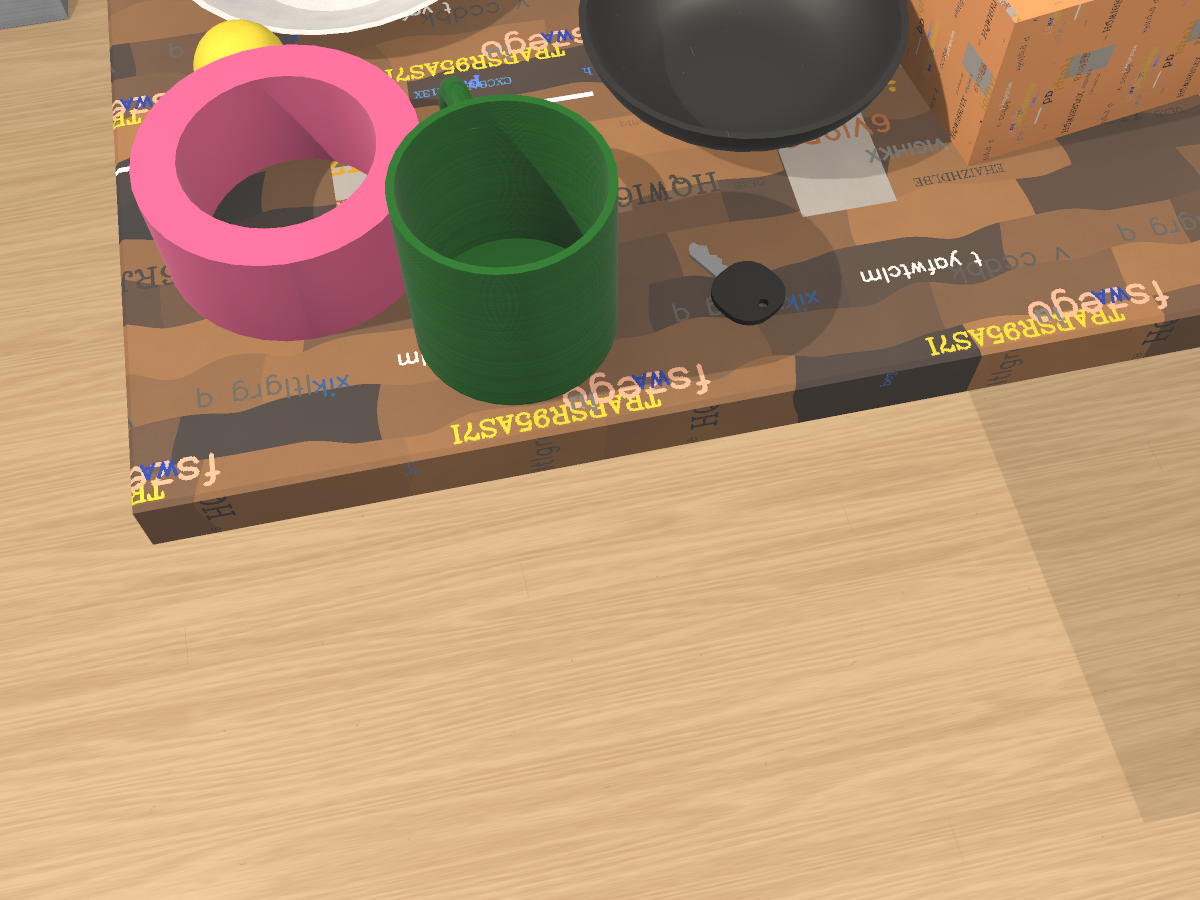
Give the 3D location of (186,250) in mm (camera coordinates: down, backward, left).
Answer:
(-72, -498, 150)

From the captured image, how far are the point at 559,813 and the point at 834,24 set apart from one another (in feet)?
3.071

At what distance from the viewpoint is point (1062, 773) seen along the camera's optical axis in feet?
4.489

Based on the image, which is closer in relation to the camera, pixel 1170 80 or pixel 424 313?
pixel 424 313

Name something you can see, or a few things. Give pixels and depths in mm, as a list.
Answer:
- mug [507,214]: 542 mm
- key [741,287]: 544 mm

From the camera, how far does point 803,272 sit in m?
0.551

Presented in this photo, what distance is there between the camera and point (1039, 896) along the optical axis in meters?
1.310

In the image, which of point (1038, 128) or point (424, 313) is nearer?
point (424, 313)

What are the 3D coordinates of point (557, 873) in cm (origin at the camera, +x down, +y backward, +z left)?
(40.7, -132.4, 4.1)

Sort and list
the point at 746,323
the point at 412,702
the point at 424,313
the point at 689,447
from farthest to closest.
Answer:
the point at 689,447
the point at 412,702
the point at 746,323
the point at 424,313

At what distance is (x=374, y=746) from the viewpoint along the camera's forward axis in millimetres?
1387

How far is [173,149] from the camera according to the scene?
52.2 centimetres

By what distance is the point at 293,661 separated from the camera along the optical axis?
4.699 feet

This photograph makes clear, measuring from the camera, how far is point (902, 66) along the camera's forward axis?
0.605 metres

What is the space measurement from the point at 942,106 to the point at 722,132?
4.24 inches

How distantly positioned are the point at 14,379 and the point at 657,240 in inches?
49.76

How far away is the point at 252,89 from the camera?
543 mm

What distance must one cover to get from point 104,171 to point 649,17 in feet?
4.390
